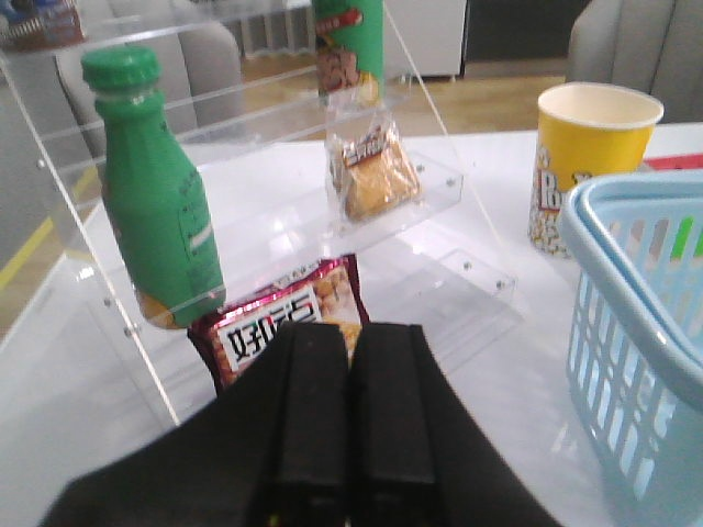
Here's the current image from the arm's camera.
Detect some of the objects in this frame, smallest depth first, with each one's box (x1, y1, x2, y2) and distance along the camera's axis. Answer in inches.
- light blue plastic basket: [558, 170, 703, 527], 13.3 in
- green bottle: [81, 46, 225, 328], 13.7 in
- brown snack package: [188, 255, 369, 393], 15.0 in
- brown snack package: [0, 0, 85, 52], 15.6 in
- green can: [312, 0, 383, 105], 19.0 in
- brown snack package: [327, 113, 422, 222], 19.4 in
- yellow paper cup: [529, 82, 663, 256], 20.5 in
- clear acrylic shelf: [112, 237, 522, 421], 22.7 in

